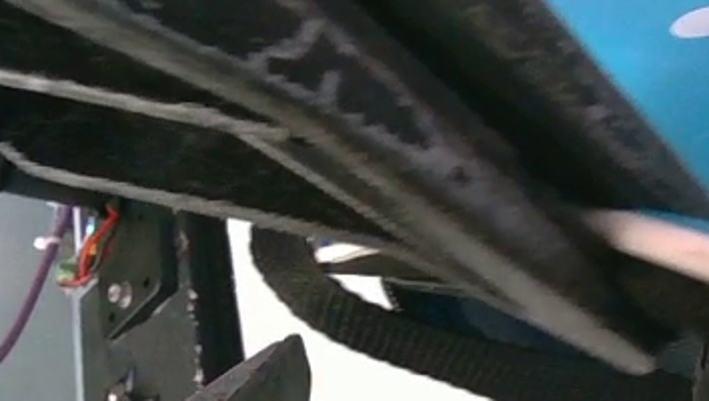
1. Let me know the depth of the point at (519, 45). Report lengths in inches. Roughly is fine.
Looks like 3 inches.
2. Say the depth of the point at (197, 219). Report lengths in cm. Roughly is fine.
Somewhere near 47 centimeters.
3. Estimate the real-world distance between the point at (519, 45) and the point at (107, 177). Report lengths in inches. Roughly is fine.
Around 2 inches, point to point.
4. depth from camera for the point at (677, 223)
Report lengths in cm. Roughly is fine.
7 centimeters from the camera.
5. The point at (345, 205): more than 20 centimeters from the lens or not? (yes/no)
No
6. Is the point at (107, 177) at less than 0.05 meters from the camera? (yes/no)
No
